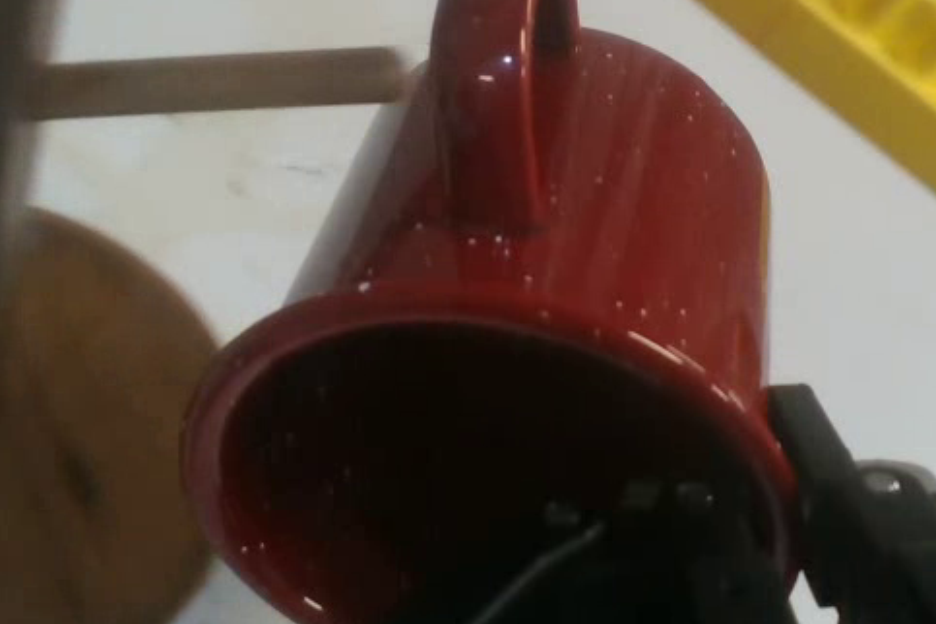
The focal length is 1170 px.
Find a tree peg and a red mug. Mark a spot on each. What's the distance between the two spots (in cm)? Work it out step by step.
Tree peg: at (204, 86), depth ~ 19.9 cm
Red mug: at (533, 359), depth ~ 21.5 cm
Offset across the image ~ 7.3 cm
Depth offset = 21.5 - 19.9 = 1.6 cm
Distance = sqrt(offset across the image**2 + depth offset**2) = sqrt(7.3**2 + 1.6**2) = 7.5 cm
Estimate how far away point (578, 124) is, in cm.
17.5
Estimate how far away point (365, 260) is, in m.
0.150
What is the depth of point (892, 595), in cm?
12.0
